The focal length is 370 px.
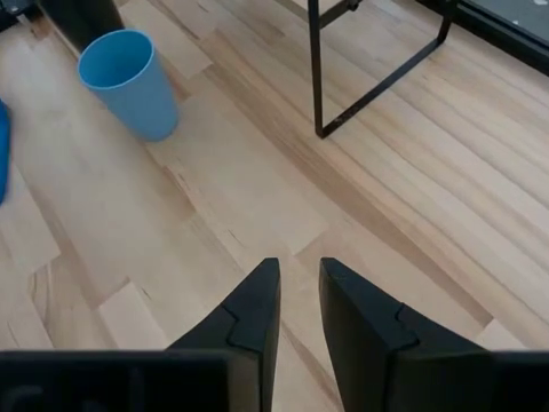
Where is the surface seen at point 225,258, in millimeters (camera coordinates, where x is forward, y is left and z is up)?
(367, 48, -51)

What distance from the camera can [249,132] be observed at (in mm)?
430

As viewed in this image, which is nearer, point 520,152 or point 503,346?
point 503,346

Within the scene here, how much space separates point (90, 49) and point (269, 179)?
223 millimetres

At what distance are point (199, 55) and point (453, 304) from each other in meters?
0.42

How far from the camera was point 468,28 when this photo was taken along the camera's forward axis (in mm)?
454

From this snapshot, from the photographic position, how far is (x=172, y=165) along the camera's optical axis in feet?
1.39

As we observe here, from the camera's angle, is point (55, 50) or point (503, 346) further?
point (55, 50)

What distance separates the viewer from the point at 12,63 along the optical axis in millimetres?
538

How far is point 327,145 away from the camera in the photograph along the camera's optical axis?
0.41m

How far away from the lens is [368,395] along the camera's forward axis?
68mm

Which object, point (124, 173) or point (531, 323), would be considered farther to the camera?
point (124, 173)

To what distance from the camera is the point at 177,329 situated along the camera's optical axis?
0.34 metres

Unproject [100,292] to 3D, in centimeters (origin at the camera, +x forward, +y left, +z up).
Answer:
(36.7, 17.4, -8.6)

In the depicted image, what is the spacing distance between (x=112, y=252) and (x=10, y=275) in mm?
113

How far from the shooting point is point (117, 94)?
353 millimetres

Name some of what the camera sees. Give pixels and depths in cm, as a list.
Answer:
- black shelf leg (315, 69): 33.0 cm

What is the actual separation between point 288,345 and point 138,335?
0.14 metres
